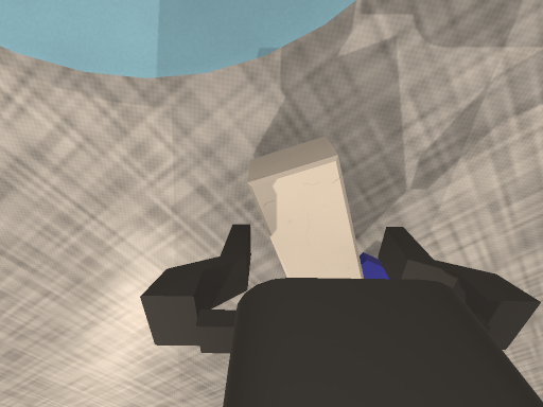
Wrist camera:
1. Quick one: depth of the spot at x=209, y=346?
Around 81 mm.
2. What's the depth of the block located at x=307, y=210 in this frame?
Its depth is about 106 mm.
3. Camera-to-spot at x=1, y=321 range?
The camera is 180 mm from the spot at x=1, y=321.
